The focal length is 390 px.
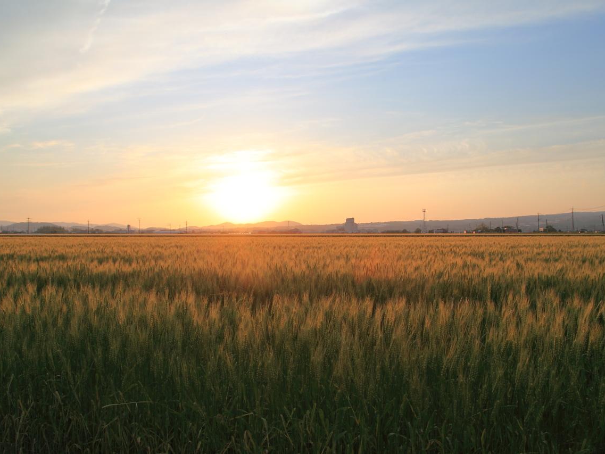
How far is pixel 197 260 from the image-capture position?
9.25 metres

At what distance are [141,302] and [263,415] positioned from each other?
212 centimetres

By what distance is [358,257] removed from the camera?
9.97m

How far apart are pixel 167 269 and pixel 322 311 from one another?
545cm

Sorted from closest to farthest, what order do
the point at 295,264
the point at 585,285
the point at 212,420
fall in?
1. the point at 212,420
2. the point at 585,285
3. the point at 295,264

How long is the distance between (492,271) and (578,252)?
827 cm

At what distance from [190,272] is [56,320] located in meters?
3.59

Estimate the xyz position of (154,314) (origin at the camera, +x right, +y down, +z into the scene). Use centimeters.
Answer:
(-113, 67, 296)

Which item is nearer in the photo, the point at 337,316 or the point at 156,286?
the point at 337,316

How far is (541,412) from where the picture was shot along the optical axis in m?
1.76

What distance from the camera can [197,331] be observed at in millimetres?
2651

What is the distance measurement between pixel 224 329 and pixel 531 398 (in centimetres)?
183

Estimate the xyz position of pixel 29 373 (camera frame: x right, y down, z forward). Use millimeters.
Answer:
(-1619, 874, 2319)

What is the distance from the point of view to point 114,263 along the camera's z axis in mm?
9062

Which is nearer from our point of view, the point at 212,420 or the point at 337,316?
the point at 212,420

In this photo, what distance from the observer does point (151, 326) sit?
280 centimetres

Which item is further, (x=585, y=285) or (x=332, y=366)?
(x=585, y=285)

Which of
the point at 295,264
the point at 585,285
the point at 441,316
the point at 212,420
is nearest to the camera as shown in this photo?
the point at 212,420

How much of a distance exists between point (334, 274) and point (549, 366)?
4308mm

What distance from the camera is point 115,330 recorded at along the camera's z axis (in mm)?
2708

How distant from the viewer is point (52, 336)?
2.57m

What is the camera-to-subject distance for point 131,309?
3228 millimetres

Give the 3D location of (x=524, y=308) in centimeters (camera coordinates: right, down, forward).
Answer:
(191, 70, 329)
